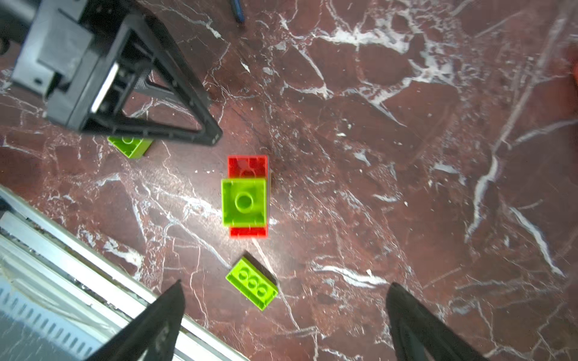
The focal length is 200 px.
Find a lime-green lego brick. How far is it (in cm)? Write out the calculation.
Location: (245, 277)
Edges: (234, 267), (271, 300)
Apparent size = sqrt((271 - 234)**2 + (300 - 267)**2) = 50 px
Physical size ~ 6.5 cm
Distance = focal length * physical size / apparent size = 200 * 6.5 / 50 = 26.0 cm
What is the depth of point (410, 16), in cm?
25.2
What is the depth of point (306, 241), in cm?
27.5
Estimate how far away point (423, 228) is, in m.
0.278
